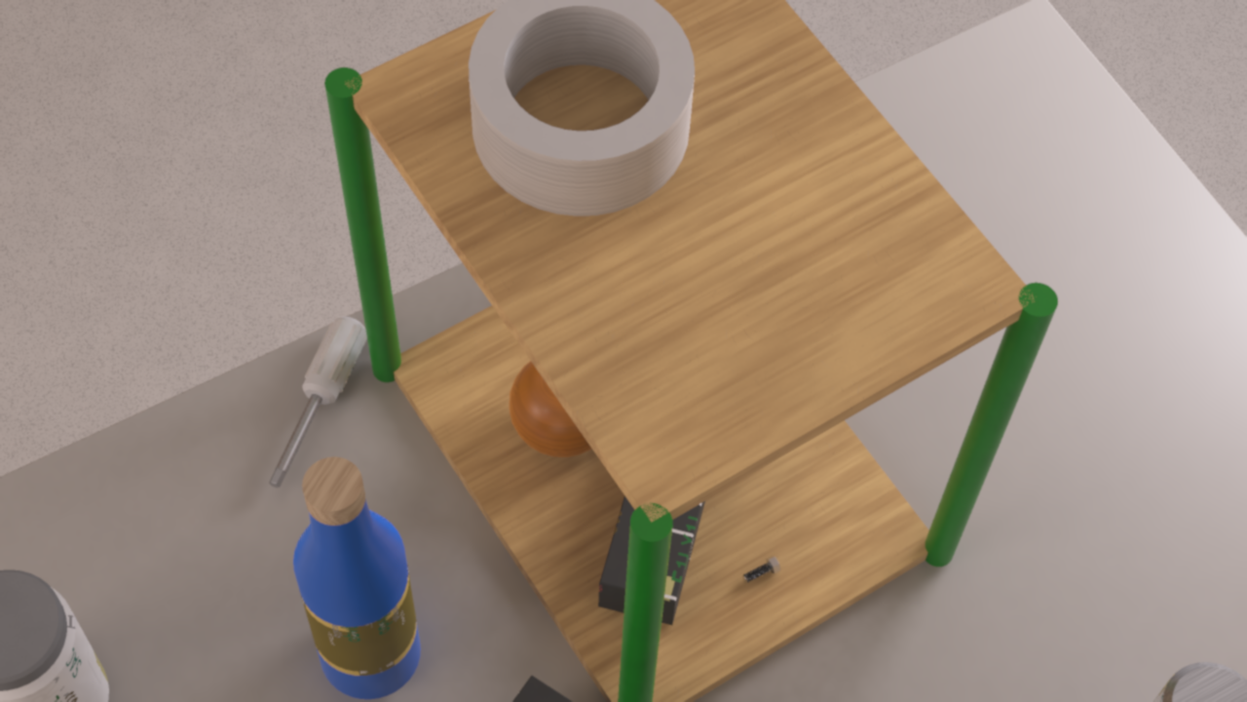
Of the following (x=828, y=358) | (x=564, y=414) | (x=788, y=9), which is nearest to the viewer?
(x=828, y=358)

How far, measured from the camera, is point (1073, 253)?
1.370 meters

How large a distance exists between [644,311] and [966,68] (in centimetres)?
54.5

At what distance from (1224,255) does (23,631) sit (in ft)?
2.641

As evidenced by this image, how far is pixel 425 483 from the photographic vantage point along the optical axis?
1.274 meters

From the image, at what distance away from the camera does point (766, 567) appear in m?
1.231

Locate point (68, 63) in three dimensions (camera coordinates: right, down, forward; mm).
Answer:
(-703, -363, 2587)

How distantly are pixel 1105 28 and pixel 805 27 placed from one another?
169.2cm

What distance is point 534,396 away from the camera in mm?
1229

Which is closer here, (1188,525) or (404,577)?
(404,577)

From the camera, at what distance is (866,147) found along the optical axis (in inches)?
40.75

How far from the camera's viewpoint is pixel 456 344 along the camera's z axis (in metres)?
1.310

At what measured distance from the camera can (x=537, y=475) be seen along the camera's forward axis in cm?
126.6

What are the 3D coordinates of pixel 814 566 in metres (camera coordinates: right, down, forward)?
(0.116, 0.131, 1.241)

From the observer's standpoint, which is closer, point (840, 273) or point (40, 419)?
point (840, 273)

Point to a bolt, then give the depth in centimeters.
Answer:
(763,569), 123.1 centimeters

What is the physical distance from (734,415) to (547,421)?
286mm

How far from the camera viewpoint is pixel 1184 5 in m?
2.681
